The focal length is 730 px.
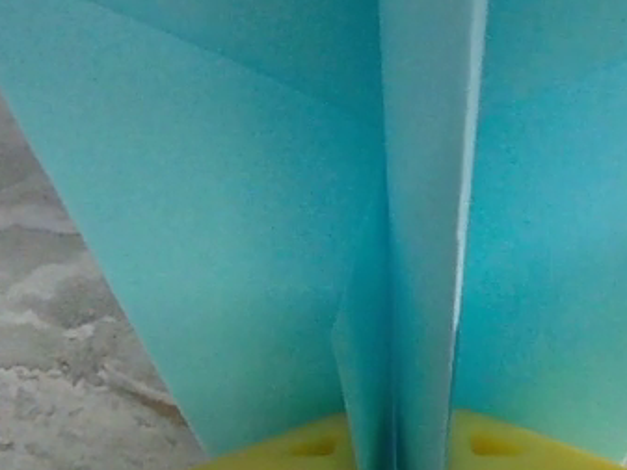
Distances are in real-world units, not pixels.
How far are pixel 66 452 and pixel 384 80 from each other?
0.07 m

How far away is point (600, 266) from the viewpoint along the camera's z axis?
70 mm

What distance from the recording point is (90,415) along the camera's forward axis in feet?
0.34

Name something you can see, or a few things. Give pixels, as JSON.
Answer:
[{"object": "paper plane", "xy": [421, 64]}]

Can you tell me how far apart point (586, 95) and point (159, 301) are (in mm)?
48

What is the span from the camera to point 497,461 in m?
0.07

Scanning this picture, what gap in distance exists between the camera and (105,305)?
3.95 inches

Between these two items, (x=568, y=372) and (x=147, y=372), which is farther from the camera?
(x=147, y=372)

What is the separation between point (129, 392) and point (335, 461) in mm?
37

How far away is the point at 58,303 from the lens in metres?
0.10

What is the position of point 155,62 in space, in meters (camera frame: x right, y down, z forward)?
(-0.013, -0.015, 0.062)

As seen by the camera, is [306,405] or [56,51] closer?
[56,51]

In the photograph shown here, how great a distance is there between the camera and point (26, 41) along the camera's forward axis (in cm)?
6.4

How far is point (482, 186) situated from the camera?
0.212ft

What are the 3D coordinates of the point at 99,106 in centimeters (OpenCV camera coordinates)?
(-1.9, -1.1, 6.6)

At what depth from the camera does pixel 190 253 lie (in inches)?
2.94

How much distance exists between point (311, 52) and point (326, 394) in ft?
0.13

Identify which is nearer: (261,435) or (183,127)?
(183,127)
